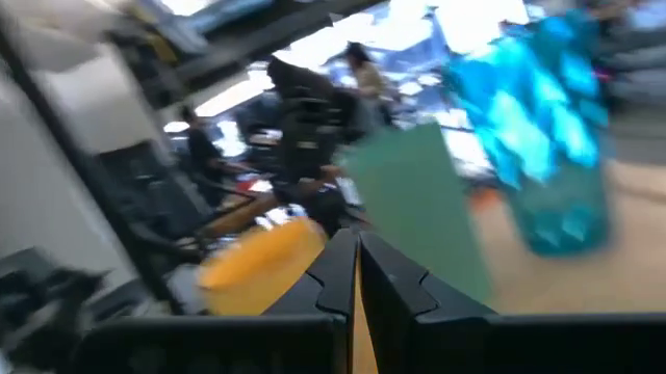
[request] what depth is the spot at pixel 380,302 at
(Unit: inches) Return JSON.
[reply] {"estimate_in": 3.2}
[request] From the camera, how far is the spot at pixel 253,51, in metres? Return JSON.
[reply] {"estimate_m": 3.372}
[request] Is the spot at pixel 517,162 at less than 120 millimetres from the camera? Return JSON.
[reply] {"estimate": false}
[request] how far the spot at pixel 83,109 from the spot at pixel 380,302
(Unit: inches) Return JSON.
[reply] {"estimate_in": 142.2}
